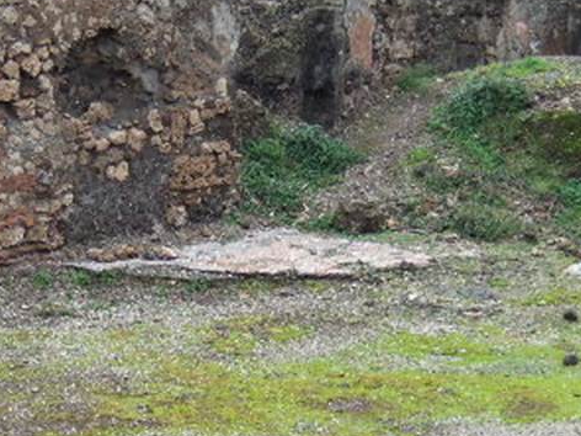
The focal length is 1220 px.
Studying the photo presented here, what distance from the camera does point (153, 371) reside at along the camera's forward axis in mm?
6851

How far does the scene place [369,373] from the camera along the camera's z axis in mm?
6868

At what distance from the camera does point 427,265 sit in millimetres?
9421

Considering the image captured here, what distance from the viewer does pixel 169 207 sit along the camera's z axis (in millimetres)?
10275

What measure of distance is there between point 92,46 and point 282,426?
465 centimetres

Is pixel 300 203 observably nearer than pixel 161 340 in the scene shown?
No

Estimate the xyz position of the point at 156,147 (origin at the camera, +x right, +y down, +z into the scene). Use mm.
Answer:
(-1110, -586, 10134)

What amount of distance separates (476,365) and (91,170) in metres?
3.84

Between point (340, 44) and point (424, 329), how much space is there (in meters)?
6.47

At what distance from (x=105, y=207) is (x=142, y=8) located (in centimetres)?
165

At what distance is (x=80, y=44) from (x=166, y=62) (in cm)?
96

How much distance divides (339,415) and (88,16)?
4.55m

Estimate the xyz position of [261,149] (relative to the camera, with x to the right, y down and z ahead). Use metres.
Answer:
(-0.29, -0.67, 12.16)

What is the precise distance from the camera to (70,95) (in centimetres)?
947

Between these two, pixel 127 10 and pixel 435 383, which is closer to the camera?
pixel 435 383

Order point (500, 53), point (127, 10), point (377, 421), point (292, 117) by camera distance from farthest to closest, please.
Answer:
point (500, 53) → point (292, 117) → point (127, 10) → point (377, 421)

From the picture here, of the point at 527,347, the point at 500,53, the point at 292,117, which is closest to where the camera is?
the point at 527,347

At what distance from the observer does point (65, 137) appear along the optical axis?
30.4ft

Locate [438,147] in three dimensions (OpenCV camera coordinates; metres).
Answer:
(1.51, -0.72, 12.60)

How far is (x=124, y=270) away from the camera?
8.85 m

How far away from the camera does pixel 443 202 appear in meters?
11.3

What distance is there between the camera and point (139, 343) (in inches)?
293

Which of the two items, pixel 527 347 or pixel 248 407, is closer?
pixel 248 407
